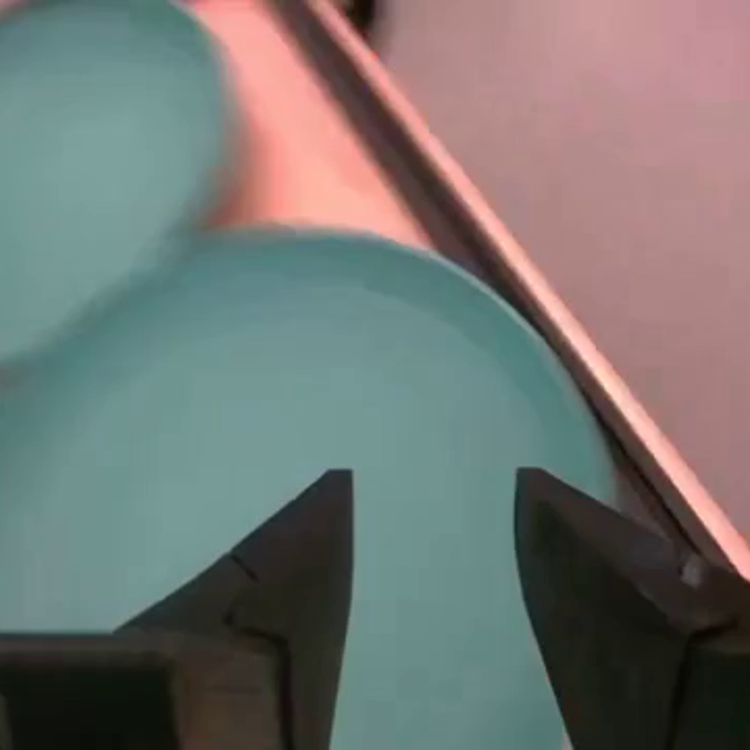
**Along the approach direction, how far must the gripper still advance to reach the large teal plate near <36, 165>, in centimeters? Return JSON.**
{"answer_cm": 33.7}

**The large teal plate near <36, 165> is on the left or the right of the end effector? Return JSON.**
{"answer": "left"}

